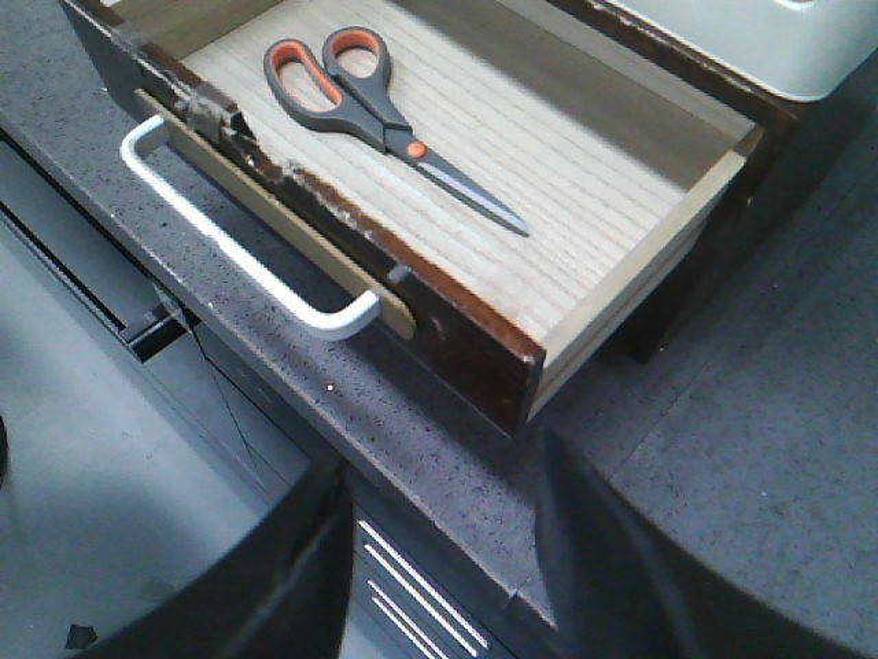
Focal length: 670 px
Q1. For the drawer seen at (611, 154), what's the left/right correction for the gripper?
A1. 94 millimetres to the right

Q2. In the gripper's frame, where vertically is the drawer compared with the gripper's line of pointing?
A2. 21 millimetres up

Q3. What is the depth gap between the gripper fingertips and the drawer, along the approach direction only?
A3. 292 millimetres

